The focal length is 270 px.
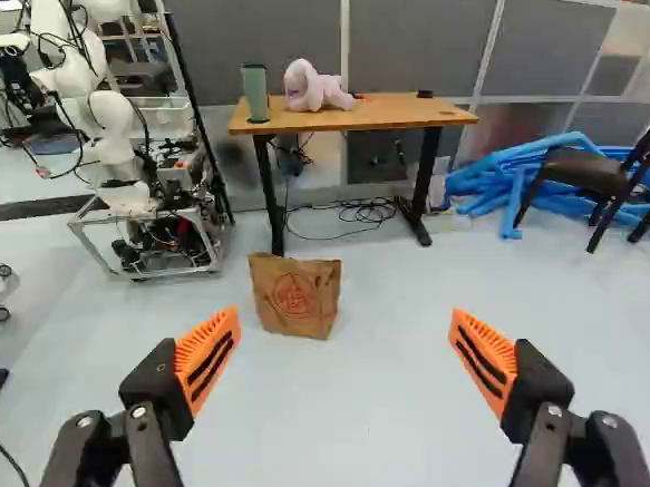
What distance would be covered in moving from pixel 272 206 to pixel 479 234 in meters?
1.282

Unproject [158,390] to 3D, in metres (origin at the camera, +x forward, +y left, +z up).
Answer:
(0.111, 0.069, -0.061)

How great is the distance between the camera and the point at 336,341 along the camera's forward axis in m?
1.087

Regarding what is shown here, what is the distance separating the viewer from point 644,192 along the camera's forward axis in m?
1.712

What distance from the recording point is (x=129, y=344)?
1101 mm

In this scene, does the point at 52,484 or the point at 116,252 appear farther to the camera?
the point at 116,252

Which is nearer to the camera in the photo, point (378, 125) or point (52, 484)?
point (52, 484)

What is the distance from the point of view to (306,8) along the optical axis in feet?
4.483

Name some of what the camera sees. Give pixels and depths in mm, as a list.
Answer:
- pink plush toy (316, 88): 1189 mm
- green cylindrical container (254, 90): 1097 mm
- brown paper bag (294, 295): 1077 mm
- dark chair (587, 174): 1323 mm
- floor (403, 305): 1220 mm

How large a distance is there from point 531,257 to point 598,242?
0.407 m

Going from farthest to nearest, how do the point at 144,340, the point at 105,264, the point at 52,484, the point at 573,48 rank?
the point at 573,48, the point at 105,264, the point at 144,340, the point at 52,484

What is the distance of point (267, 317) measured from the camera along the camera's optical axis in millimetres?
1111

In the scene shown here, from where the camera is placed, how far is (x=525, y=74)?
160.8 cm

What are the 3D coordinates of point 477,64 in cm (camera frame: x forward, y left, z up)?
(158.0, -91.2, 107.1)

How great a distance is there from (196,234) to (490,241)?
5.437 ft

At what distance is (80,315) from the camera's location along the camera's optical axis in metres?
1.225

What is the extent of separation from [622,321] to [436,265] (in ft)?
2.853

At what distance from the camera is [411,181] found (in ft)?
6.055
